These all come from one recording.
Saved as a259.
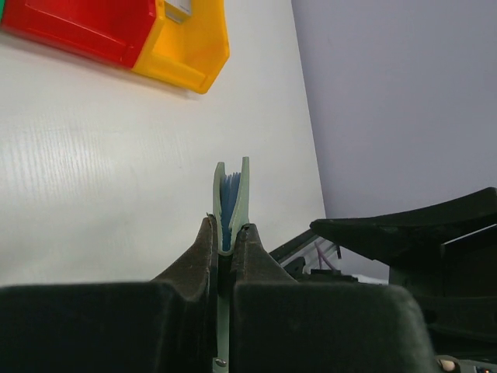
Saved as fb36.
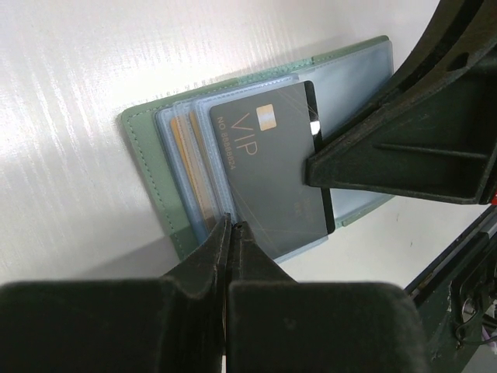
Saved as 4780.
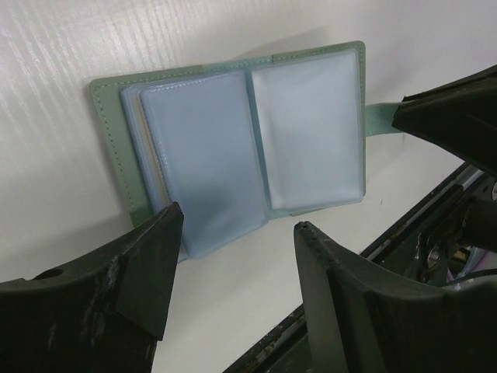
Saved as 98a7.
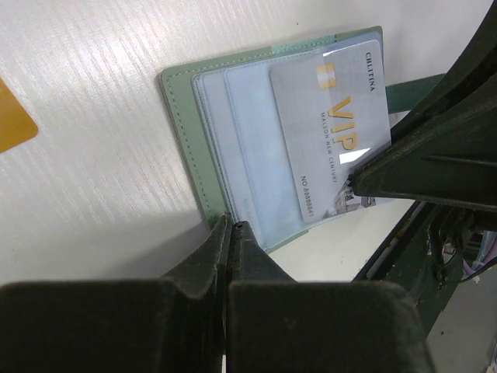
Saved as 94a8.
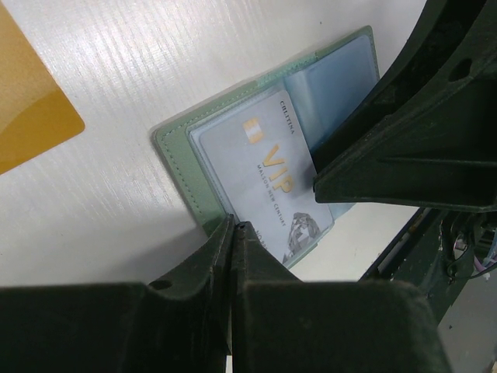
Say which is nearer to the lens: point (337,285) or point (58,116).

point (337,285)

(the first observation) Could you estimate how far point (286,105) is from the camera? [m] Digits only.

0.707

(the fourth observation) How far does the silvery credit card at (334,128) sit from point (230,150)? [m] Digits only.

0.056

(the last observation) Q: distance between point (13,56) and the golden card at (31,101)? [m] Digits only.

0.015

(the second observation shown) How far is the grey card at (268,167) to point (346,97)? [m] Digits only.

0.060

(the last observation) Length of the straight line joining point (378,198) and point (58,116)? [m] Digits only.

0.144

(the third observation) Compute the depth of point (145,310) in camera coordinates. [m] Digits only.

0.102

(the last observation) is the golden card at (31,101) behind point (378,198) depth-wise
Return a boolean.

False

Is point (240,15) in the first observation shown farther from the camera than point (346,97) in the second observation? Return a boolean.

True

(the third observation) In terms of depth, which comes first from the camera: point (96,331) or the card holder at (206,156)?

point (96,331)

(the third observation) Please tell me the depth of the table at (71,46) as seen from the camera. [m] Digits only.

0.131

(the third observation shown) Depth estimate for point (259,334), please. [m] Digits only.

0.234

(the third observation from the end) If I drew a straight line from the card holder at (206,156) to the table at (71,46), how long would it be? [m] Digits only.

0.077

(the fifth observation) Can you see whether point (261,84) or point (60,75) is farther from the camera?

point (261,84)

